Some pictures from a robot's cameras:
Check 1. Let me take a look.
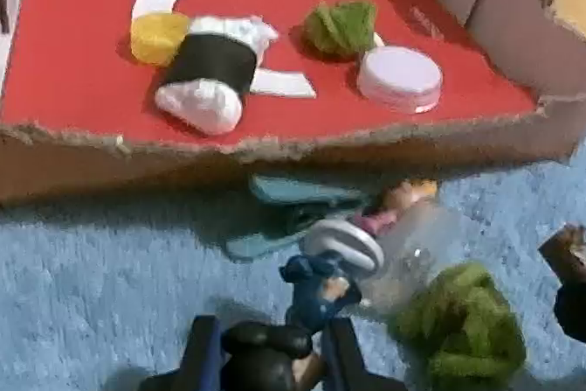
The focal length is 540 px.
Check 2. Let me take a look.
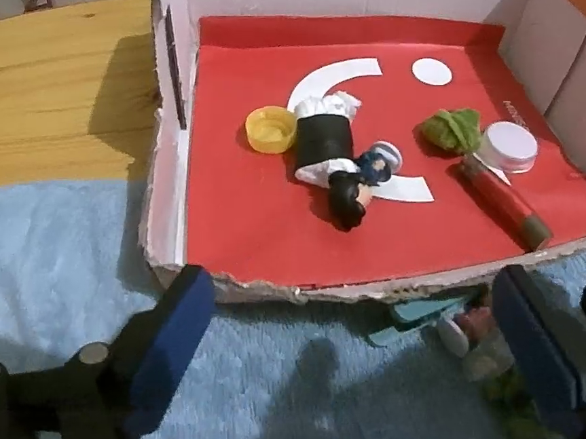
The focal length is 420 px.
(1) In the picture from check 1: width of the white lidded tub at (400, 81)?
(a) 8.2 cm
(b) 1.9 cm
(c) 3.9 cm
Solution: (c)
